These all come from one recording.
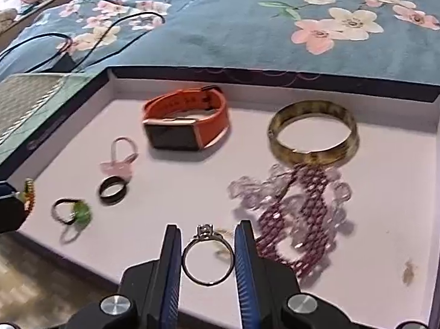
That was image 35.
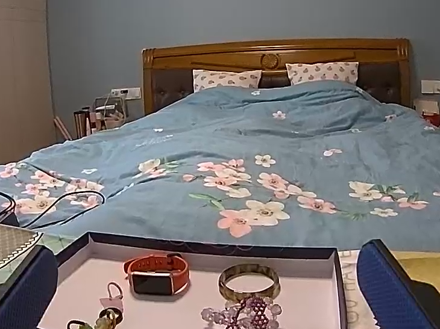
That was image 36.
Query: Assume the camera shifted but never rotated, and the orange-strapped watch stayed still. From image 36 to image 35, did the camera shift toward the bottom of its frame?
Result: yes
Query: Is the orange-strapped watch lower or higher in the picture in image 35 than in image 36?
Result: higher
